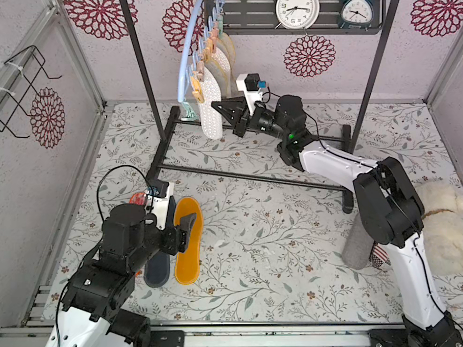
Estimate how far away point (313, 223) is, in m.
0.947
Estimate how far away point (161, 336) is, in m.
0.771
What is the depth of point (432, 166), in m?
1.068
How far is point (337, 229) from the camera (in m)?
0.938
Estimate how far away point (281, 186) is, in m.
1.024
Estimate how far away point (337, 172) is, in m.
0.667
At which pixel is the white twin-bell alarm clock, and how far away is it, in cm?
(297, 4), 89.3 cm
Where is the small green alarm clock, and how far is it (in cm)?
(357, 11), 91.5 cm
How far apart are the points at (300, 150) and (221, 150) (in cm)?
40.5
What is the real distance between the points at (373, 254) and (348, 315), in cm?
15.5
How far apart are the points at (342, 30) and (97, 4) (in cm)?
68.7
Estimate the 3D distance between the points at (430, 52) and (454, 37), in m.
0.078
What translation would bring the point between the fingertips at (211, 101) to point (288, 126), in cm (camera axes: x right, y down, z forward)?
17.8, 6.3, -7.7
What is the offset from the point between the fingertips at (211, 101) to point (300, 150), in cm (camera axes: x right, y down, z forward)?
20.2, 11.5, -9.0
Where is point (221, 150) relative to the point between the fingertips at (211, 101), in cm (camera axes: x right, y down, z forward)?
0.4, 12.9, 26.3
